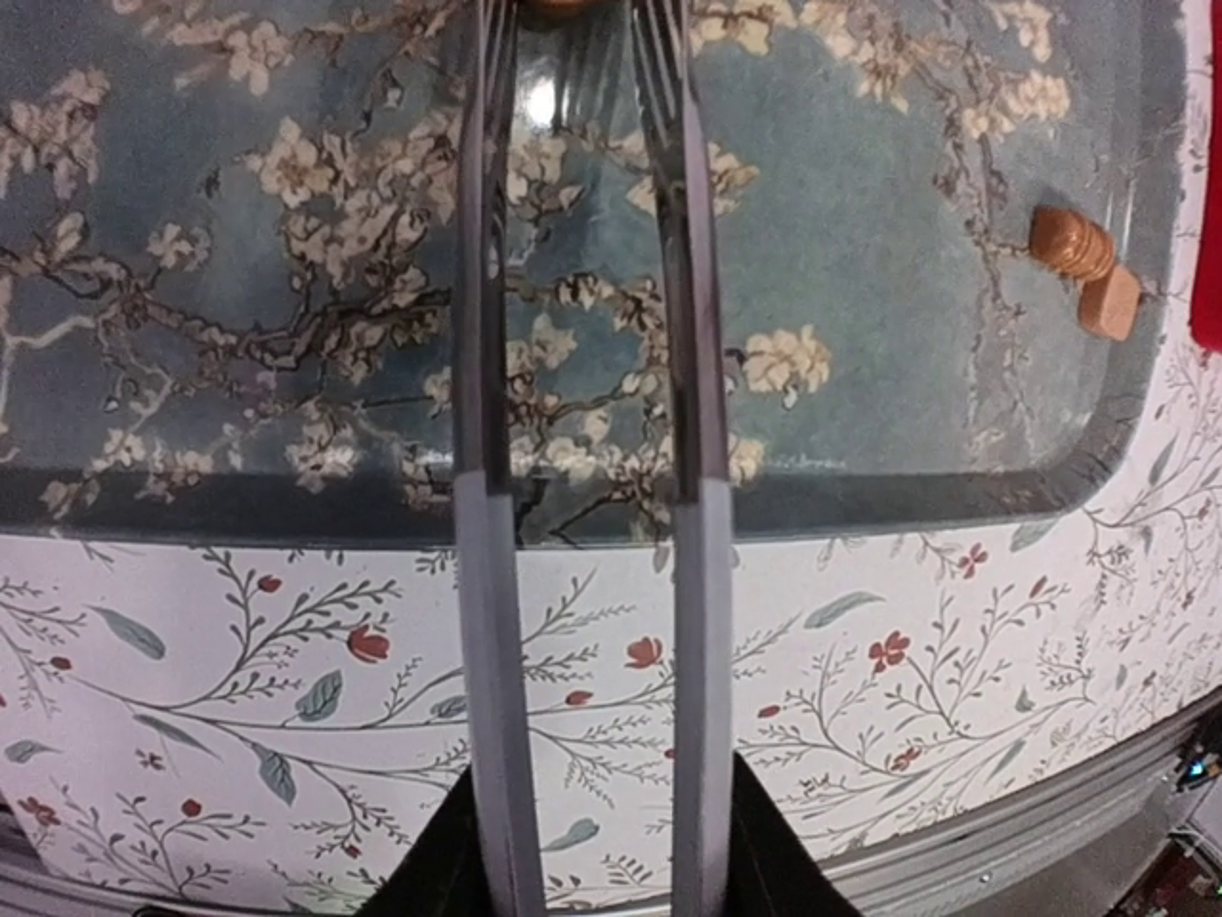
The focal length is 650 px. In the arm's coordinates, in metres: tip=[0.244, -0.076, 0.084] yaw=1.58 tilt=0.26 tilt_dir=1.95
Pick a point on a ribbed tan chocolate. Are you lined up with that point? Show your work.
Ribbed tan chocolate: at (1110, 300)
Spot straight below the gripper: (533, 543)
Error right in the picture ~ 0.193 m
Error up in the picture ~ 0.067 m
Picture right, in the arm's axes = (cos(yaw), sin(yaw)) = (cos(1.58), sin(1.58)) = (-0.009, 1.000)
Picture up, in the arm's axes = (-sin(yaw), cos(yaw)) = (-1.000, -0.009)
Move = error right * picture right + error up * picture up = 0.193 * (-0.009, 1.000) + 0.067 * (-1.000, -0.009) = (-0.069, 0.192) m
Goal = tip + move = (0.244, -0.076) + (-0.069, 0.192) = (0.175, 0.116) m
Distance to move = sqrt((-0.069)**2 + 0.192**2) = 0.204 m
Lined up (within 0.02 m)? 0.204 >= 0.02, so no
